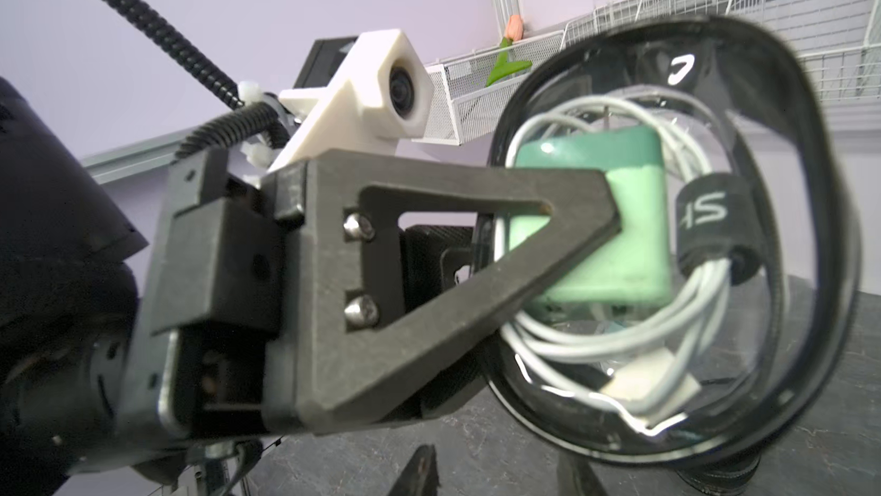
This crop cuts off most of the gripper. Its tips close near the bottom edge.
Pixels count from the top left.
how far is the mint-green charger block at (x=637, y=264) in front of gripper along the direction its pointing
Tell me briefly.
Around 0.2 inches to go.
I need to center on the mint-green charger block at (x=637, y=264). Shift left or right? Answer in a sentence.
I'd say right.
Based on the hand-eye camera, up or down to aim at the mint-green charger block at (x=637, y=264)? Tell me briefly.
In the picture, up.
